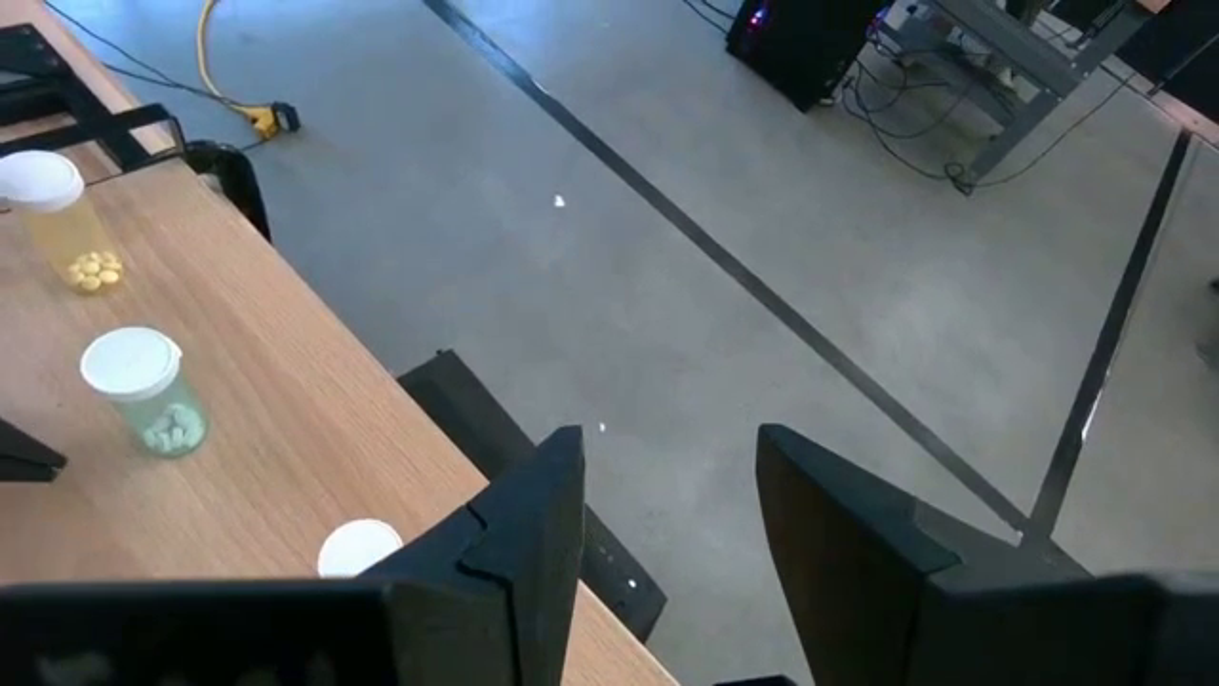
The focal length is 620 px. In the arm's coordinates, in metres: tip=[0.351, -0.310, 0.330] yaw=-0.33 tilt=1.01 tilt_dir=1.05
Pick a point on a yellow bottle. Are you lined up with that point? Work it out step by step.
Yellow bottle: at (40, 174)
Spot straight below the gripper: (515, 643)
Error right in the picture ≈ -0.209 m
Error up in the picture ≈ 0.141 m
Picture right, in the arm's axes = (cos(yaw), sin(yaw)) = (cos(-0.33), sin(-0.33)) = (0.946, -0.324)
Picture up, in the arm's axes = (-sin(yaw), cos(yaw)) = (0.324, 0.946)
Move = error right × picture right + error up × picture up = -0.209 × (0.946, -0.324) + 0.141 × (0.324, 0.946) = (-0.152, 0.201) m
Goal = tip + move = (0.351, -0.310) + (-0.152, 0.201) = (0.199, -0.109) m
Distance to move = √((-0.152)² + 0.201²) = 0.252 m
Lined up (within 0.02 m)? 0.252 ≥ 0.02, so no
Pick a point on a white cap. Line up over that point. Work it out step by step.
White cap: at (134, 355)
Spot straight below the gripper: (515, 643)
Error right in the picture ≈ -0.149 m
Error up in the picture ≈ 0.071 m
Picture right, in the arm's axes = (cos(yaw), sin(yaw)) = (cos(-0.33), sin(-0.33)) = (0.946, -0.324)
Picture up, in the arm's axes = (-sin(yaw), cos(yaw)) = (0.324, 0.946)
Move = error right × picture right + error up × picture up = -0.149 × (0.946, -0.324) + 0.071 × (0.324, 0.946) = (-0.118, 0.115) m
Goal = tip + move = (0.351, -0.310) + (-0.118, 0.115) = (0.233, -0.195) m
Distance to move = √((-0.118)² + 0.115²) = 0.165 m
Lined up already (within 0.02 m)? 0.165 ≥ 0.02, so no
